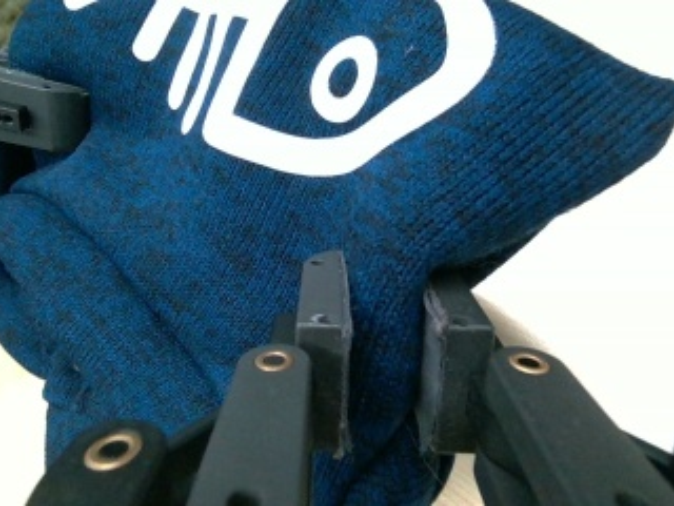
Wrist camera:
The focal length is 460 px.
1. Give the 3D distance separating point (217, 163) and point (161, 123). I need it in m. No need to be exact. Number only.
0.05
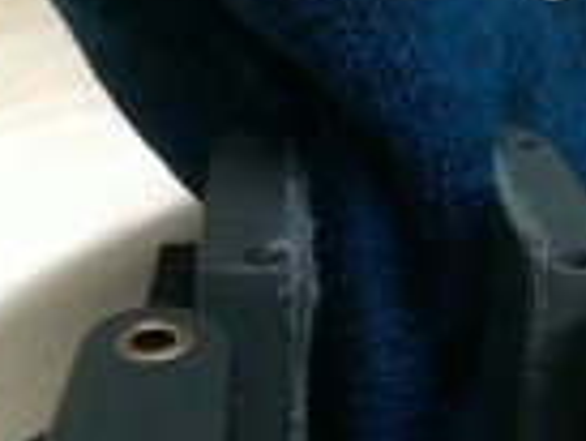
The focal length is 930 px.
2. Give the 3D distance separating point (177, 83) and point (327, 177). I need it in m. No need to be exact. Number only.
0.02
